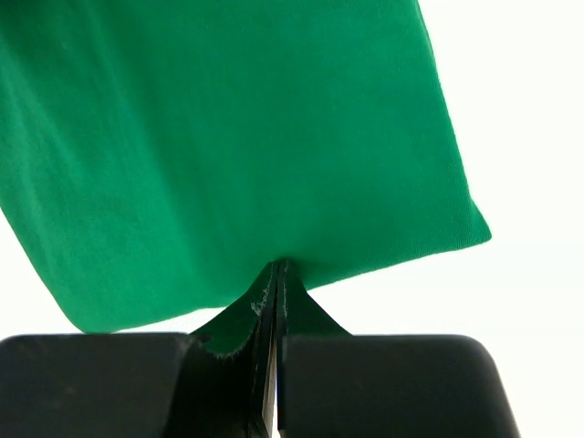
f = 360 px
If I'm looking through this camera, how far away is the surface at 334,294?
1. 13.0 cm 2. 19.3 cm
2.
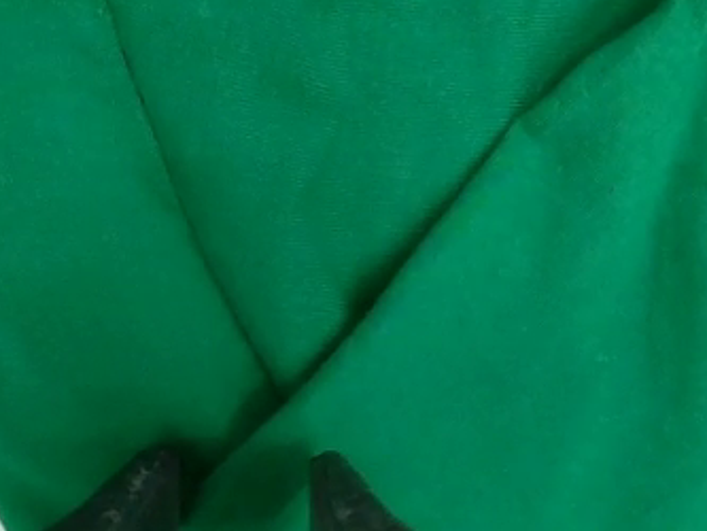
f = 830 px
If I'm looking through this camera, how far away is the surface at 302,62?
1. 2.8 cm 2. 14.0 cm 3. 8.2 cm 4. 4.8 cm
2.
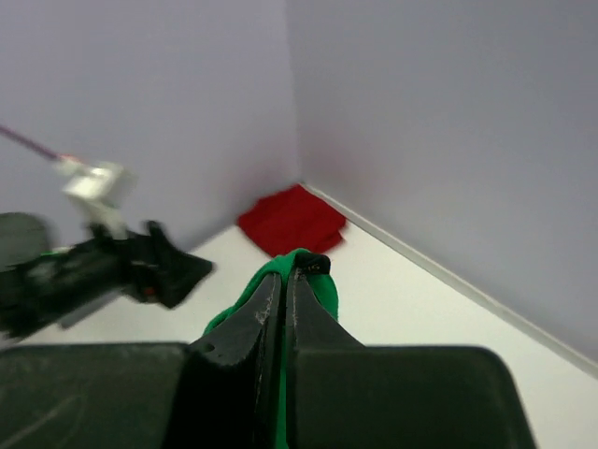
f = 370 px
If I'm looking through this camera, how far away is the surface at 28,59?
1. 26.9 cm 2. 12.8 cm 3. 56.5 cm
3.
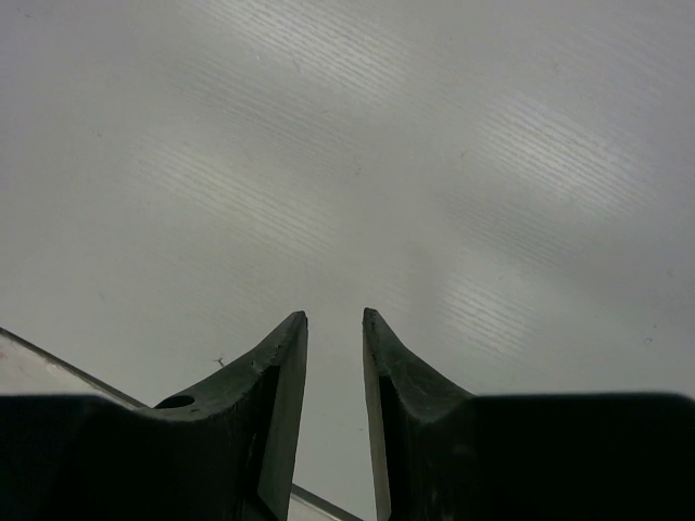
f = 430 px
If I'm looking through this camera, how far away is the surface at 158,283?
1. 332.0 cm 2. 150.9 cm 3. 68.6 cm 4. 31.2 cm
4.
